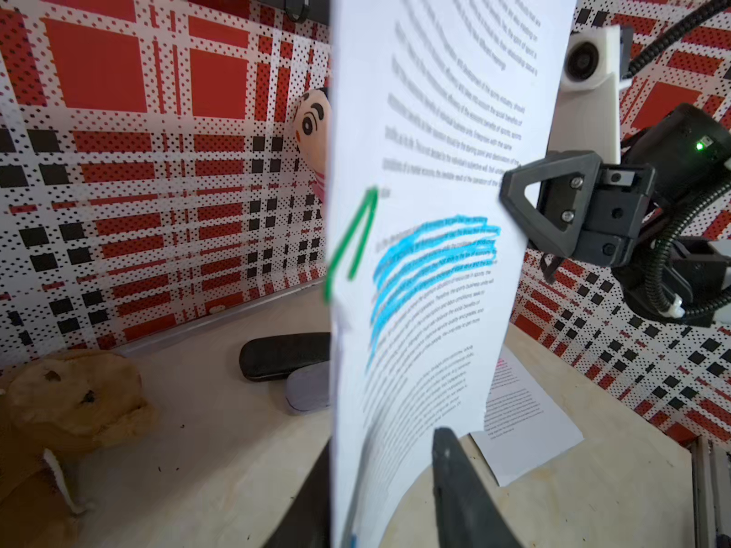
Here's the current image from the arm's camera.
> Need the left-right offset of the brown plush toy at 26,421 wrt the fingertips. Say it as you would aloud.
Left three hundred thirty-two millimetres.
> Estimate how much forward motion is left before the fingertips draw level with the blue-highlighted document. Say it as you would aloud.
Fifty-seven millimetres.
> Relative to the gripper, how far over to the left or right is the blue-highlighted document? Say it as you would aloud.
Right nineteen millimetres.
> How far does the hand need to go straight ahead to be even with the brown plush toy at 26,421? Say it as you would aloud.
One hundred thirty-one millimetres.
